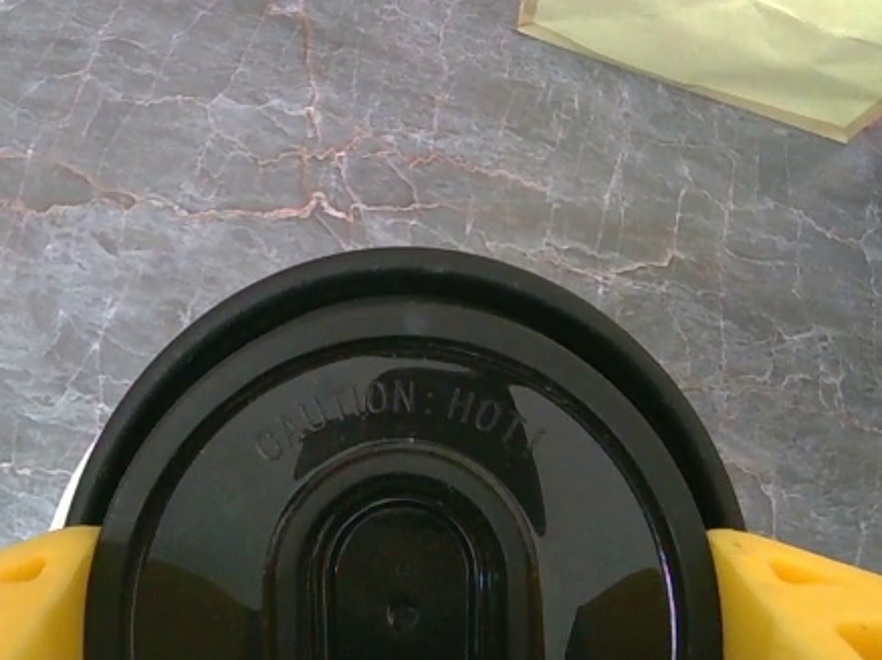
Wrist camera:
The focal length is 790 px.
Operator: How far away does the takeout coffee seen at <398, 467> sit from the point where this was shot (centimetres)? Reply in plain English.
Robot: Relative to the camera, the takeout coffee seen at <398, 467> sits at a depth of 8.5 cm.
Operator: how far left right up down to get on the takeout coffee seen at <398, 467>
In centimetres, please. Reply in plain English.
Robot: Lining the jaws up with the takeout coffee seen at <398, 467> requires a translation of 0.2 cm left and 1.7 cm up.
